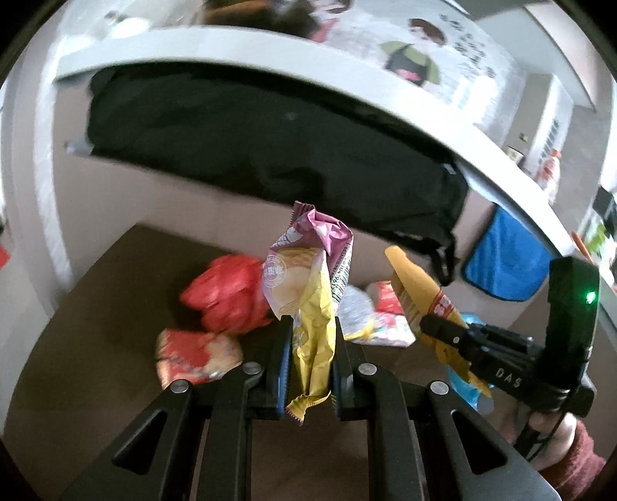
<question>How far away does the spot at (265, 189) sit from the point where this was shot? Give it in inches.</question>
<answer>Close to 12.5 inches.</answer>
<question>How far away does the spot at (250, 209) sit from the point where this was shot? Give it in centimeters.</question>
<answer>The depth is 35.4 centimeters.</answer>
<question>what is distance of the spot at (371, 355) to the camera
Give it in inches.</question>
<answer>About 12.1 inches from the camera.</answer>
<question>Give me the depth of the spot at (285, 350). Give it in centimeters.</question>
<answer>Approximately 8.7 centimeters.</answer>
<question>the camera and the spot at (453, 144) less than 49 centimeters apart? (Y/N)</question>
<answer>Y</answer>
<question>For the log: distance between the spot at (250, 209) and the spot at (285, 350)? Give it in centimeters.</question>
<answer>That's roughly 30.1 centimeters.</answer>
